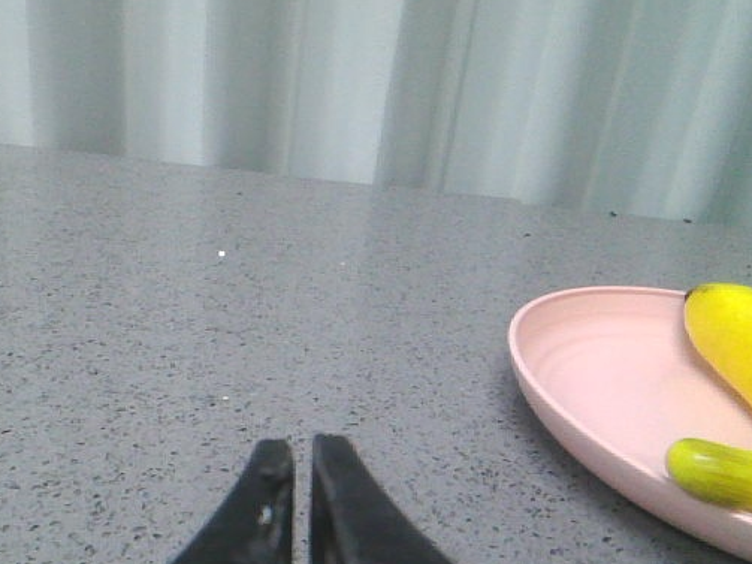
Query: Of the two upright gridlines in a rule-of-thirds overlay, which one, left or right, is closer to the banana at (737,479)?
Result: right
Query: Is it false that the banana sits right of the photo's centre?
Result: no
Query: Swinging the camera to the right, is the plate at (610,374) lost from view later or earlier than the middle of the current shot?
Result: later
